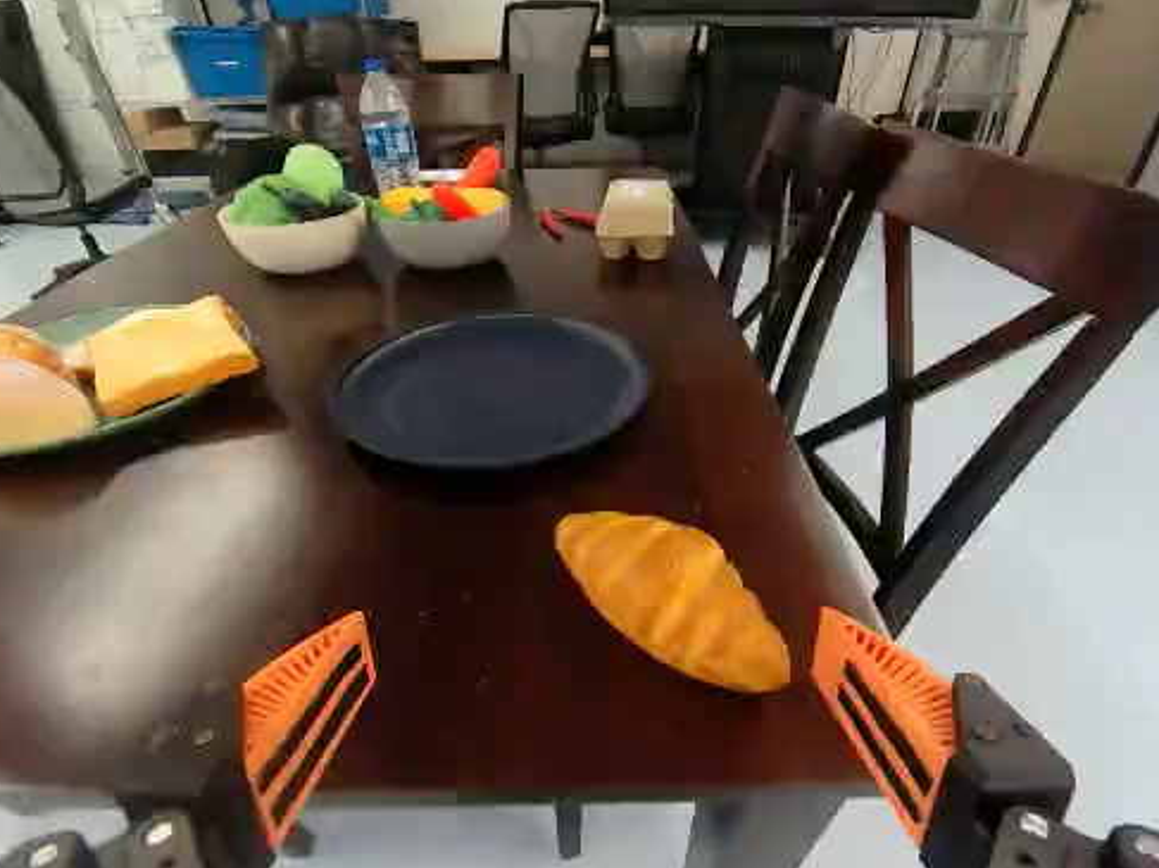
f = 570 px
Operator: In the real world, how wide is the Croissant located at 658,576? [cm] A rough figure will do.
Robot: 6 cm
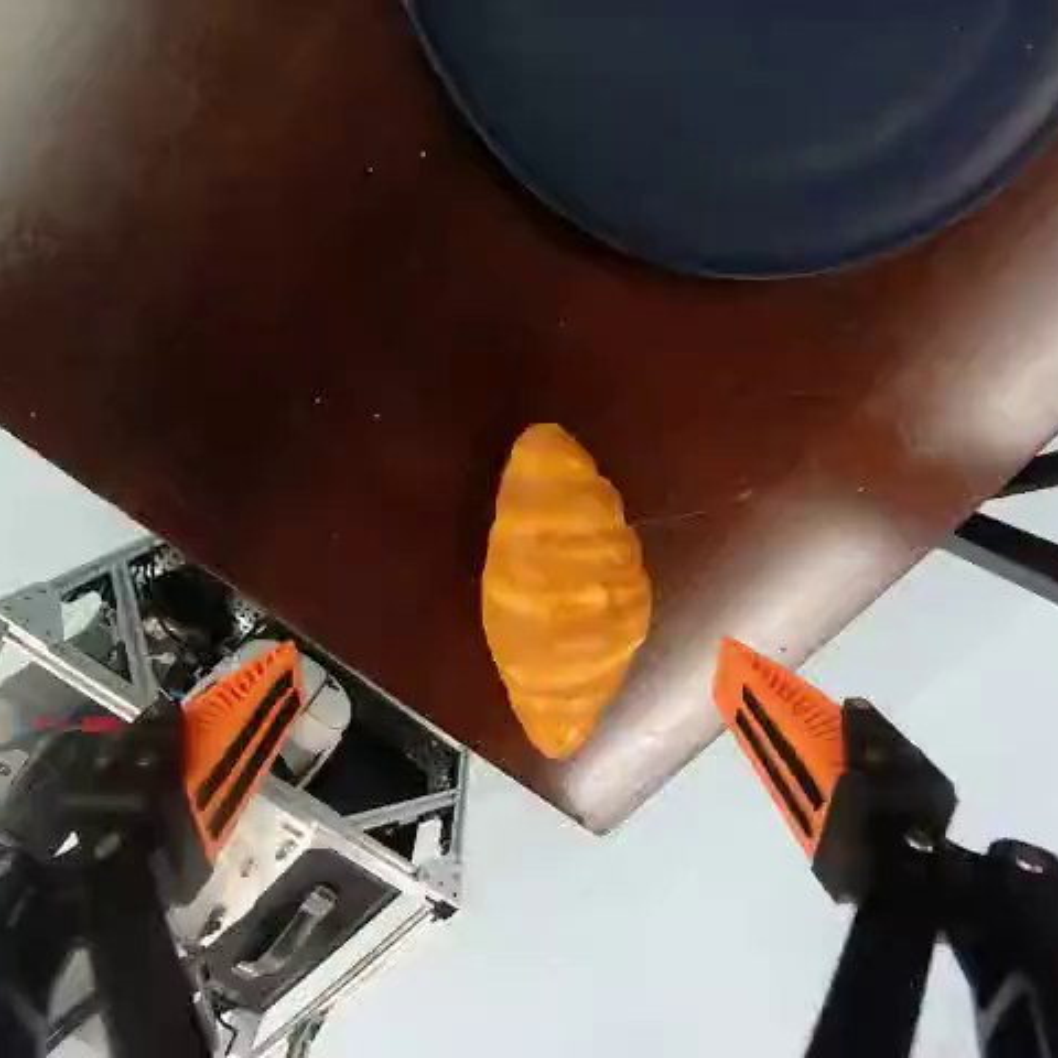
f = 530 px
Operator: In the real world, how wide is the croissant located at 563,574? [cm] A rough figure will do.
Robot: 6 cm
